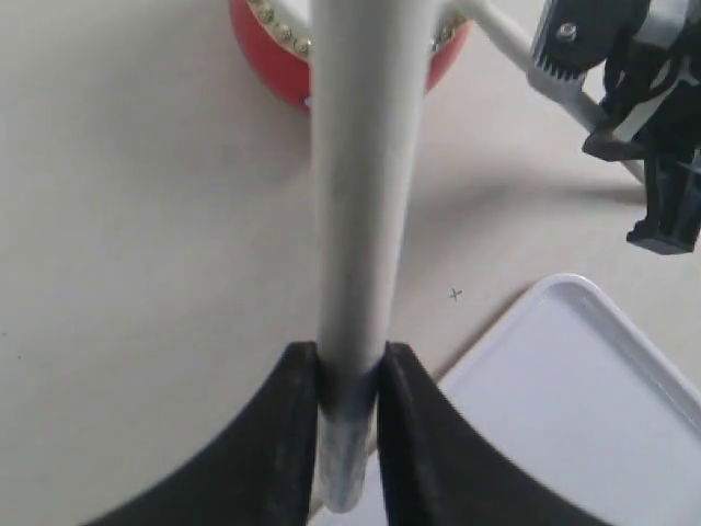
Operator: Tell me the distance from the viewpoint to point (641, 49). [millimeters]
Robot: 207 mm
Operator: How far apart, point to point, are point (239, 266) and point (641, 49)? [millimeters]
Robot: 242 mm
Operator: How far does the camera sit from point (239, 266)? [millimeters]
Robot: 341 mm
Operator: Tell me the distance from the viewpoint to point (298, 309). [millimeters]
Robot: 343 mm
Operator: Please report the distance between the lens and point (521, 450). [millimeters]
Robot: 353 mm
Operator: How far from the camera would you say point (41, 26) is? [millimeters]
Robot: 340 mm
Operator: i need the depth for point (638, 282)
[millimeters]
Robot: 371 mm
Operator: Please tell me the depth of point (91, 176) as seen from the camera. [millimeters]
Robot: 335 mm
